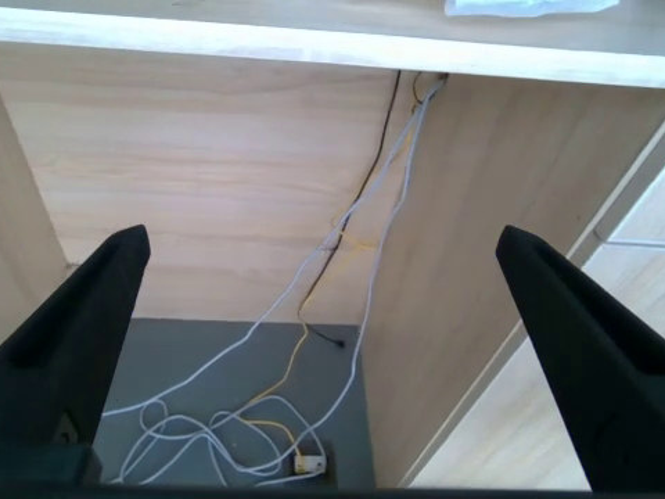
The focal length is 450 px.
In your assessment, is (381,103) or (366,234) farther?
(366,234)

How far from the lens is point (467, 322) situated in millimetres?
632

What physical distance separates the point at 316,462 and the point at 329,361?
0.24 meters

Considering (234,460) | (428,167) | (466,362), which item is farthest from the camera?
(234,460)

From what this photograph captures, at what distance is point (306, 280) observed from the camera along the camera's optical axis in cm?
111.8

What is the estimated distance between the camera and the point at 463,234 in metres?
0.66

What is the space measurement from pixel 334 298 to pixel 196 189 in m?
0.44

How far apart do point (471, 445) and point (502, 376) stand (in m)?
0.20

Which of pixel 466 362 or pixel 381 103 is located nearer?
pixel 466 362

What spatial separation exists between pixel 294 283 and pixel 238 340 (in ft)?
0.70

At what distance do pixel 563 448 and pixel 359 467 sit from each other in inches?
18.25

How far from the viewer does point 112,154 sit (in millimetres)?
855

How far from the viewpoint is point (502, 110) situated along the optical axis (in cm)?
57.9

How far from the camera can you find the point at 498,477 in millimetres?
783

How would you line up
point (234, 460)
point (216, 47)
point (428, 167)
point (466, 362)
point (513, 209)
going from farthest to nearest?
point (234, 460), point (428, 167), point (466, 362), point (513, 209), point (216, 47)

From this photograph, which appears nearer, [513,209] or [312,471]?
[513,209]

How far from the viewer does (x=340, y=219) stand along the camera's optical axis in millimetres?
995

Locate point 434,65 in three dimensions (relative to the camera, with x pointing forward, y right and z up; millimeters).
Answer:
(264, 55, 99)

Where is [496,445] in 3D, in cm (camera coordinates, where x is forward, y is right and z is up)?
(68.2, 22.9, -27.6)

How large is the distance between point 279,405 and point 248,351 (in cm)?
15.7

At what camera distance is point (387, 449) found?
946 millimetres

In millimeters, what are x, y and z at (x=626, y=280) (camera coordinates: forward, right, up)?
(420, 246, -27)

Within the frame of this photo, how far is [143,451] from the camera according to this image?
0.98 m
